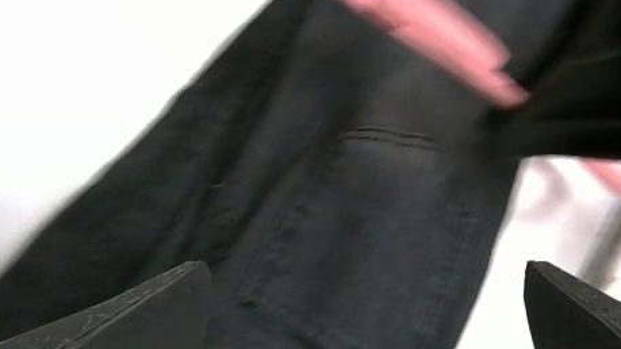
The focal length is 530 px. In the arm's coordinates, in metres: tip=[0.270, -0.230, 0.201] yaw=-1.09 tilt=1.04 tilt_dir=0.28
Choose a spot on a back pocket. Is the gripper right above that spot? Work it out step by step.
Back pocket: at (355, 265)
Going straight down, the gripper lands at: (286, 275)
Offset right in the picture ≈ 0.037 m
Offset up in the picture ≈ 0.007 m
Picture right, in the arm's axes = (cos(yaw), sin(yaw)) = (cos(-1.09), sin(-1.09)) = (0.462, -0.887)
Picture up, in the arm's axes = (-sin(yaw), cos(yaw)) = (0.887, 0.462)
Move = offset right × picture right + offset up × picture up = 0.037 × (0.462, -0.887) + 0.007 × (0.887, 0.462) = (0.023, -0.030) m
New position = tip + move = (0.270, -0.230) + (0.023, -0.030) = (0.293, -0.260) m
Distance to move = √(0.023² + (-0.030)²) = 0.038 m
Lined up (within 0.02 m)? 0.038 ≥ 0.02, so no
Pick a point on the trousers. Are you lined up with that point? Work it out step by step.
Trousers: at (309, 168)
Going straight down, the gripper lands at: (286, 275)
Offset right in the picture ≈ 0.011 m
Offset up in the picture ≈ 0.060 m
Picture right, in the arm's axes = (cos(yaw), sin(yaw)) = (cos(-1.09), sin(-1.09)) = (0.462, -0.887)
Picture up, in the arm's axes = (-sin(yaw), cos(yaw)) = (0.887, 0.462)
Move = offset right × picture right + offset up × picture up = 0.011 × (0.462, -0.887) + 0.060 × (0.887, 0.462) = (0.058, 0.018) m
New position = tip + move = (0.270, -0.230) + (0.058, 0.018) = (0.328, -0.212) m
Distance to move = √(0.058² + 0.018²) = 0.061 m
Lined up (within 0.02 m)? 0.061 ≥ 0.02, so no
